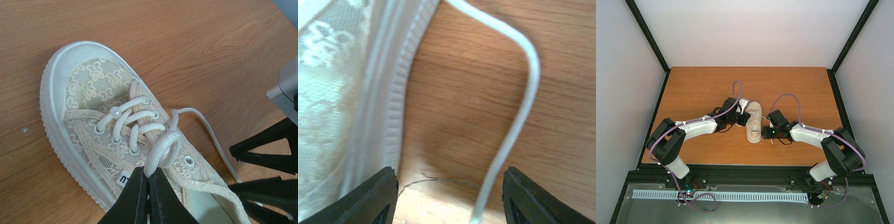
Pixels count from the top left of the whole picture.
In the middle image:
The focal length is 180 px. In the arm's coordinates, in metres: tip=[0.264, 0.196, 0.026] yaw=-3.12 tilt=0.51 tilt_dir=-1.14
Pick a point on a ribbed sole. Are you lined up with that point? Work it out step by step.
Ribbed sole: pixel (398, 98)
Spot straight below the gripper: (455, 167)
Error right in the picture: about -0.035 m
Error up in the picture: about 0.042 m
Picture right, in the arm's axes = (cos(yaw), sin(yaw)) = (cos(-3.12), sin(-3.12)) = (-1.000, -0.022)
Picture up, in the arm's axes = (-sin(yaw), cos(yaw)) = (0.022, -1.000)
Move = error right * picture right + error up * picture up = -0.035 * (-1.000, -0.022) + 0.042 * (0.022, -1.000) = (0.036, -0.041) m
Target = tip + move = (0.264, 0.196) + (0.036, -0.041) = (0.300, 0.155) m
Distance to move = sqrt(0.036^2 + (-0.041)^2) = 0.055 m
Lined up (within 0.02 m)? 0.055 >= 0.02, so no
